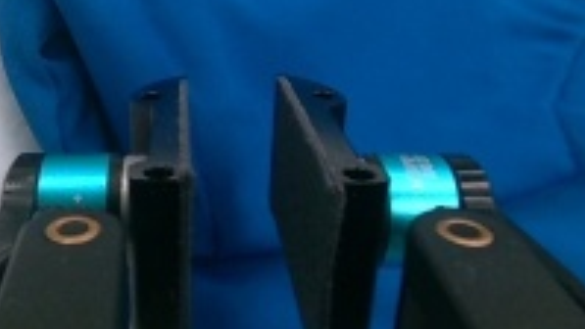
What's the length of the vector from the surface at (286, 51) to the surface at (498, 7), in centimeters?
7.1
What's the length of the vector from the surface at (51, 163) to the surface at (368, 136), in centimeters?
7.0
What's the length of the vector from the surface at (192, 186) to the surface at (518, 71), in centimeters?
11.2
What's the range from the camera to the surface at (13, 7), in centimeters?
10.8
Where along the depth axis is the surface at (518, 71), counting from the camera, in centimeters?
16.5
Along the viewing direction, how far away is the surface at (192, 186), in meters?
0.078
